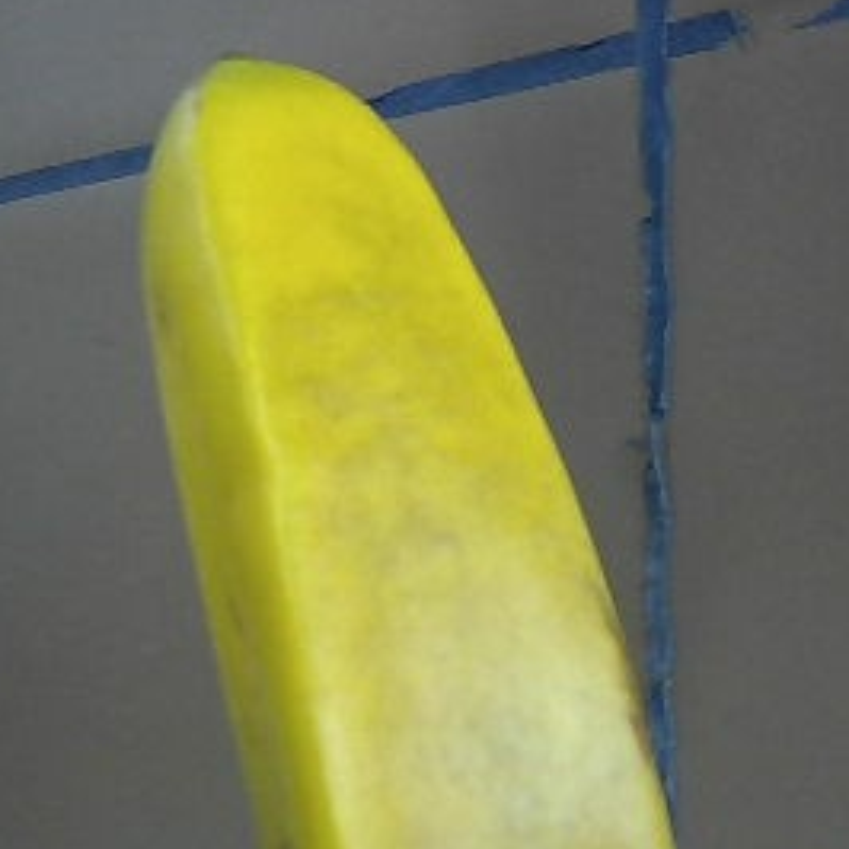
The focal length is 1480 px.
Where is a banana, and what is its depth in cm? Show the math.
Pixel: (429, 691)
Opposite edges: (223, 669), (607, 589)
Apparent size = sqrt((607 - 223)^2 + (669 - 589)^2) = 392 px
True size ≈ 3.7 cm
Depth = focal length * true size / apparent size = 1480 * 3.7 / 392 = 14.0 cm
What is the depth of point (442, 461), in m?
0.139
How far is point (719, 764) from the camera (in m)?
0.369
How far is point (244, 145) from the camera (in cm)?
15.2
